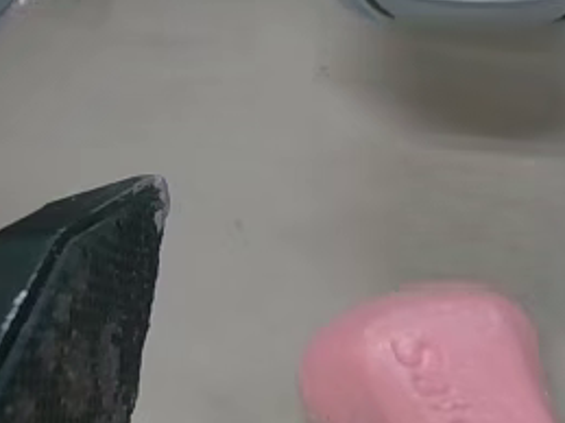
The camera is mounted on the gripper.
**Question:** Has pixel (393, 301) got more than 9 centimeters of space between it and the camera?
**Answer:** Yep

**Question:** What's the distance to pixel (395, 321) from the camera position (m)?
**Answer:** 0.163 meters

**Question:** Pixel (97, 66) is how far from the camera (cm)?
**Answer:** 25.6 centimeters

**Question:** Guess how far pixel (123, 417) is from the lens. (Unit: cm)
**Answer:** 8.9 centimeters

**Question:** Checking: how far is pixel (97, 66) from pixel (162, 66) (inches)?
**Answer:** 0.7 inches

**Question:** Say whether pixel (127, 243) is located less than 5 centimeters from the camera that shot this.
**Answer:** Nope

